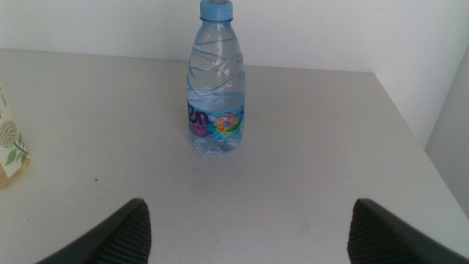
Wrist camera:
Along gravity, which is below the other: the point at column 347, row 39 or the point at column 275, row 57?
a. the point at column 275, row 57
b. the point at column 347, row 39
a
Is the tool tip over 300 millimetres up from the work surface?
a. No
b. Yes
a
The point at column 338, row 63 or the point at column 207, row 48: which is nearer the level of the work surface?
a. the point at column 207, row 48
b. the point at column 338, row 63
b
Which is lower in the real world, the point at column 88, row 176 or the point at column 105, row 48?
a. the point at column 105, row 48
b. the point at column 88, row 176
b
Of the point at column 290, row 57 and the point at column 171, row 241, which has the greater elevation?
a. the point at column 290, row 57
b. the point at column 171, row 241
a
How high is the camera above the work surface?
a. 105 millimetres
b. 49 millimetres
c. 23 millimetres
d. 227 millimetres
d
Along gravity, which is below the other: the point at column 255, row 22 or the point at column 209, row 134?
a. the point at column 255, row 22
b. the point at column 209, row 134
b
